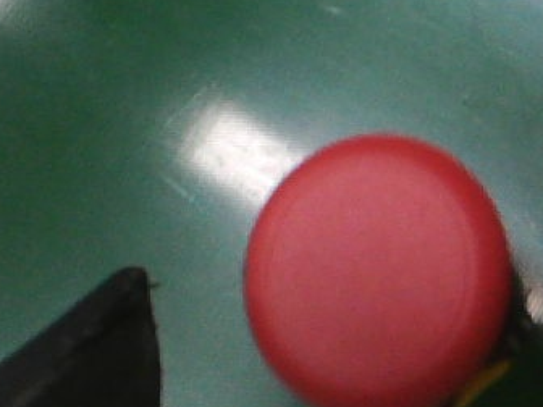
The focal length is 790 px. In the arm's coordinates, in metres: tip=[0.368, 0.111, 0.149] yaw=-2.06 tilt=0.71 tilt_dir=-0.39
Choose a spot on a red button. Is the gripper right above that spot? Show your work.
Red button: pixel (378, 262)
Where the gripper would land: (403, 320)
Offset right in the picture ≈ -0.001 m
Offset up in the picture ≈ 0.006 m
Picture right, in the arm's axes = (cos(yaw), sin(yaw)) = (cos(-2.06), sin(-2.06)) = (-0.470, -0.883)
Picture up, in the arm's axes = (-sin(yaw), cos(yaw)) = (0.883, -0.470)
Move = offset right × picture right + offset up × picture up = -0.001 × (-0.470, -0.883) + 0.006 × (0.883, -0.470) = (0.006, -0.002) m
Goal = tip + move = (0.368, 0.111) + (0.006, -0.002) = (0.374, 0.109) m
Distance to move = √(0.006² + (-0.002)²) = 0.006 m
Lined up (within 0.02 m)? 0.006 < 0.02, so yes
